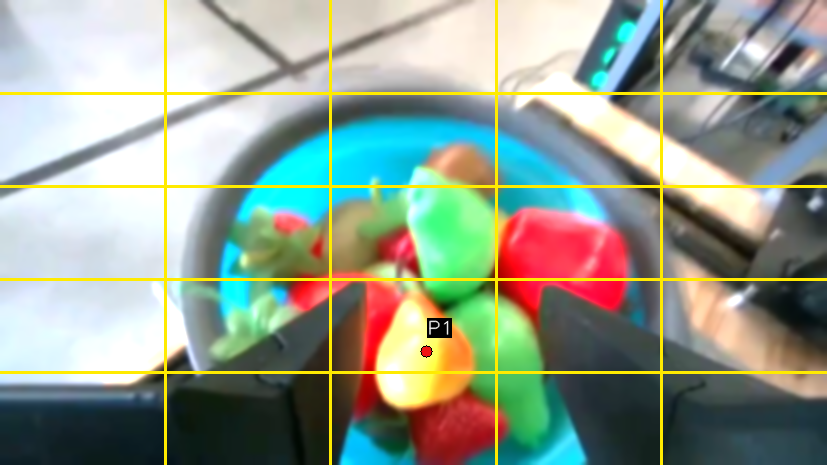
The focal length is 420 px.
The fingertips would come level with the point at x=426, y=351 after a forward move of 0.8 centimeters.
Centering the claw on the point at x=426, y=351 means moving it 0.7 centimeters to the left and 1.9 centimeters down.
